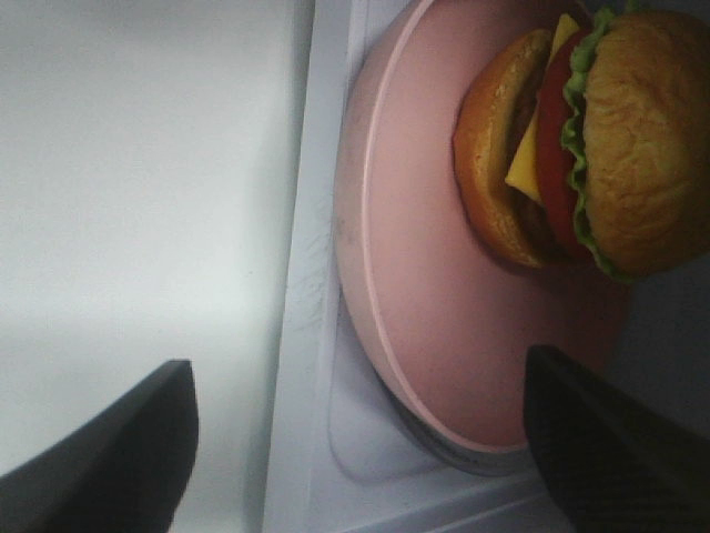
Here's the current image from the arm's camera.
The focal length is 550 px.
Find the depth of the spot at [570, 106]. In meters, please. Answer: approximately 0.207m
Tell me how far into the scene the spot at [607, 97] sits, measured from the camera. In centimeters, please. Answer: approximately 19.9cm
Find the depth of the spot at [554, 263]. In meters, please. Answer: approximately 0.251m
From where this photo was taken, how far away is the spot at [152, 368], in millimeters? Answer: approximately 100mm
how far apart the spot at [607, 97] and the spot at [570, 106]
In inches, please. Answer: approximately 0.5in
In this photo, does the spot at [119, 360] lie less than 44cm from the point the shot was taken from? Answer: yep
